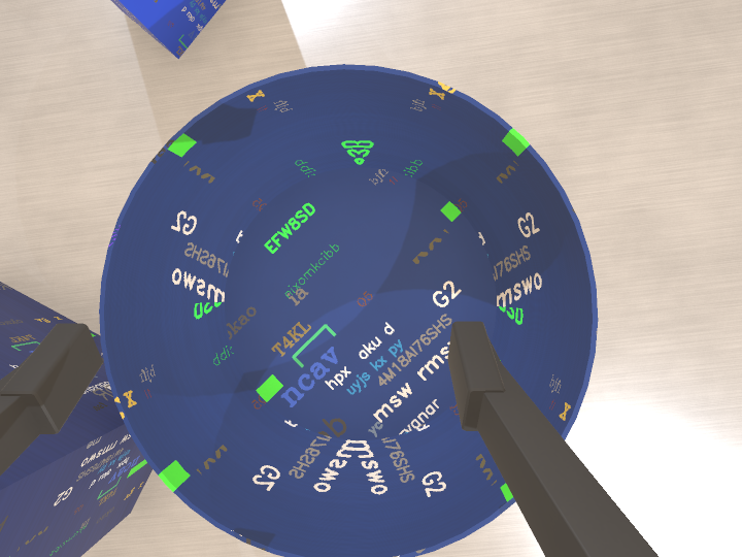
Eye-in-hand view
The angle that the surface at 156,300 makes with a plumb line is 11 deg.
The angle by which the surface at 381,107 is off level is 81 deg.
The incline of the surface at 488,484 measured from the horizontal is 86 deg.
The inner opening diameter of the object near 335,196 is 20.7cm.
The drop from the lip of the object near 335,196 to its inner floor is 8.5cm.
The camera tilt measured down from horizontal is 87 deg.
